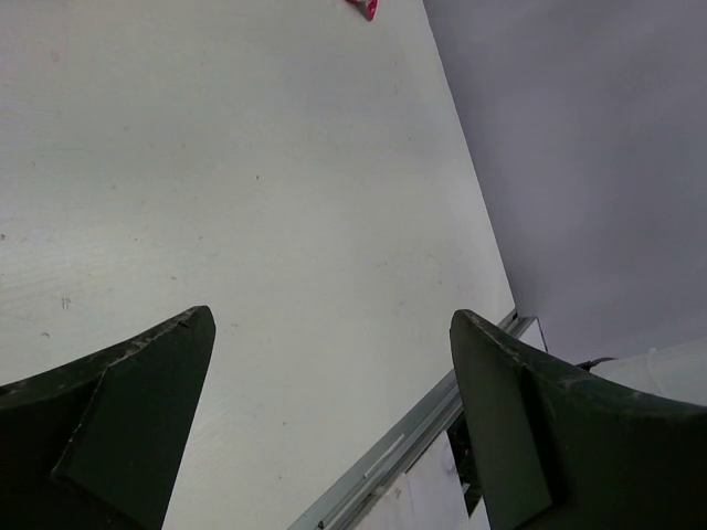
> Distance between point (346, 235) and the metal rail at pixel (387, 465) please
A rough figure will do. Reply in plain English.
I get 23cm.
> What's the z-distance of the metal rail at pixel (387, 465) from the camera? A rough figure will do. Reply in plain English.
Roughly 42cm.
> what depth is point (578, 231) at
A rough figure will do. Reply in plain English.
Maybe 71cm.
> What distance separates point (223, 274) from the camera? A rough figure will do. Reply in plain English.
32cm from the camera.
